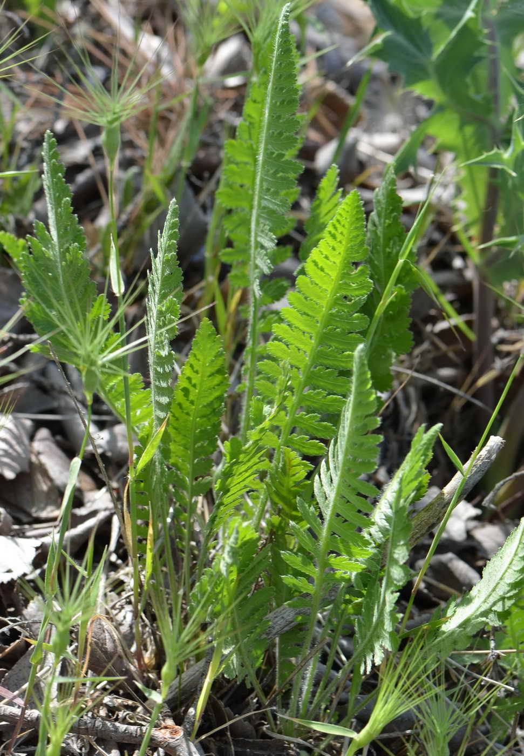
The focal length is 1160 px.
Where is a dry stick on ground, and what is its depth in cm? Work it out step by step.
Position in the image: (418, 532)
Edges: (168, 704), (503, 444)
Span in the image = √((503 − 168)² + (704 − 444)²) = 424 px
Actual span ≈ 18.0 cm
Depth = focal length × actual span / span in the image = 1160 × 18.0 / 424 = 49.2 cm
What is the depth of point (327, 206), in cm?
53.9
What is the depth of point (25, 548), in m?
0.566
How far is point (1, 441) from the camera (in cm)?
62.8
